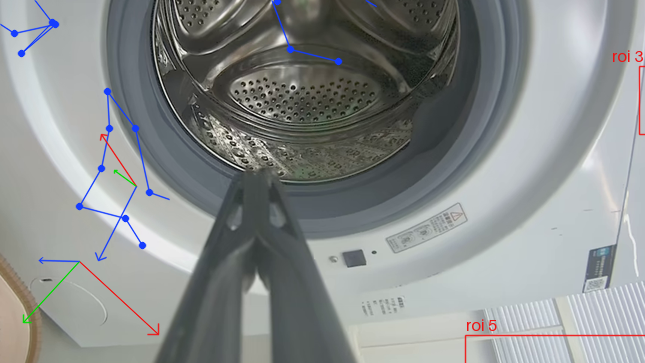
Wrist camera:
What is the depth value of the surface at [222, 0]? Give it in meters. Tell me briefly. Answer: The surface at [222, 0] sits about 0.626 meters away.
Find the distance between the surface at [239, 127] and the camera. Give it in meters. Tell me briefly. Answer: The depth is 0.743 meters.
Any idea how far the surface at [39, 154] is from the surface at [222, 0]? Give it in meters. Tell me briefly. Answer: Just about 0.439 meters.
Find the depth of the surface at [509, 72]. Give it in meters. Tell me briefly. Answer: It's about 0.308 meters away.
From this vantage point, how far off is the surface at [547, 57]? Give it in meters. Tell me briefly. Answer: It's 0.302 meters away.
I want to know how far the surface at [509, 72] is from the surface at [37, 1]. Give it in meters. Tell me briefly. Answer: roughly 0.386 meters
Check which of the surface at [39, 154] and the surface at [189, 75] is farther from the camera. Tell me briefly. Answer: The surface at [189, 75] lies farther out.
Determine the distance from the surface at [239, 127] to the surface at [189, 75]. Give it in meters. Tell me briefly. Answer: Around 0.144 meters.
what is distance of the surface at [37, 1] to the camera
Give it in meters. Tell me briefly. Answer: Approximately 0.259 meters.
